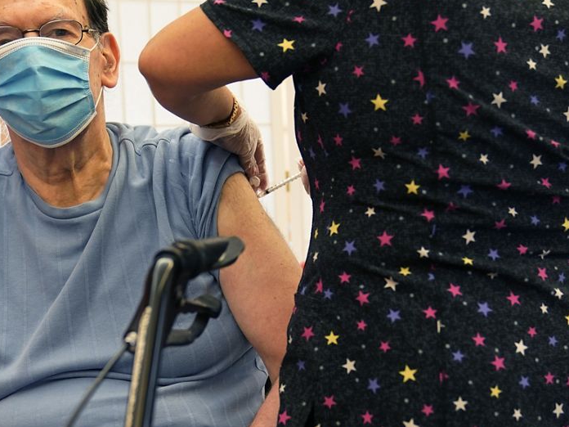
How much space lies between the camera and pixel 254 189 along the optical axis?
142 cm

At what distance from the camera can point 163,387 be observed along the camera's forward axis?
129cm

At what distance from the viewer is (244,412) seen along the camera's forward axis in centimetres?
134

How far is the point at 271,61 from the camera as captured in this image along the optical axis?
2.97ft

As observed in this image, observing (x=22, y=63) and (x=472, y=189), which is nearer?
(x=472, y=189)

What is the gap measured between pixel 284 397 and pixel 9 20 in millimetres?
776

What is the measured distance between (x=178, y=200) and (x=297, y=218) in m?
1.06

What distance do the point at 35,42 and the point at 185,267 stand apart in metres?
0.82

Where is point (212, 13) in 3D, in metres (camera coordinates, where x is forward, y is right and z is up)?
(0.92, -0.08, 0.22)

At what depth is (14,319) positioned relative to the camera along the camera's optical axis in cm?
132

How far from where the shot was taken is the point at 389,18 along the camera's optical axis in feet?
2.92

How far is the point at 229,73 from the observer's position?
3.10 ft

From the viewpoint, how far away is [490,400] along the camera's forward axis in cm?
88

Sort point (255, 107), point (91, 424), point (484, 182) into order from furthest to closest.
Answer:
point (255, 107)
point (91, 424)
point (484, 182)

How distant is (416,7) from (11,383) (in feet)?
2.73

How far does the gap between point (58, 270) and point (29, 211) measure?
12 centimetres

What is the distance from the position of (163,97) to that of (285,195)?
1.43 metres

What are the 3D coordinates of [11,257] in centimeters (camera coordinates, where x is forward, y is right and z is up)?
(136, -44, -7)

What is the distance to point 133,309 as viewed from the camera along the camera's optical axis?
1298mm

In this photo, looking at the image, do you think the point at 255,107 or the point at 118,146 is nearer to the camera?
the point at 118,146

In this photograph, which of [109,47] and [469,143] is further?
[109,47]

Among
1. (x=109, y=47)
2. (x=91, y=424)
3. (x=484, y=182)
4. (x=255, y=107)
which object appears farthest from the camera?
(x=255, y=107)

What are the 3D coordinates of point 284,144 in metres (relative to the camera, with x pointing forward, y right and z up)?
(2.46, 0.00, 0.20)
